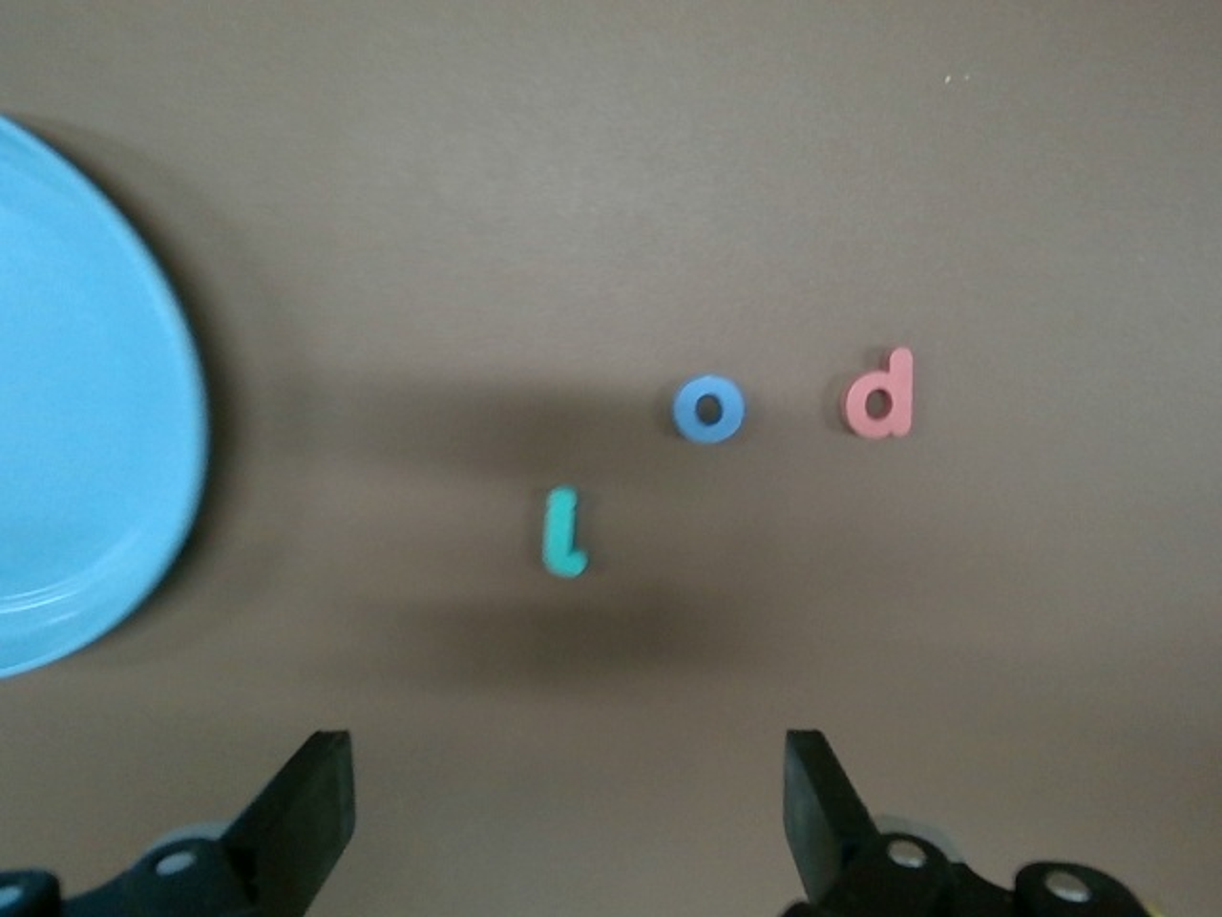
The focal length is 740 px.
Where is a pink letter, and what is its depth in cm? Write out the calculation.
Pixel: (892, 381)
Edge pixels: (845, 392), (911, 394)
Apparent span = sqrt((911 - 845)**2 + (394 - 392)**2) = 66 px
Actual span ~ 2.6 cm
Distance = focal length * actual span / apparent span = 740 * 2.6 / 66 = 29.2 cm
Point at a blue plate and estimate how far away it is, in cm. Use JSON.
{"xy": [104, 409], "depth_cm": 25.5}
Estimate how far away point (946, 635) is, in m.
0.301
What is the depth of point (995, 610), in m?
0.300
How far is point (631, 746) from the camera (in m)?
0.302
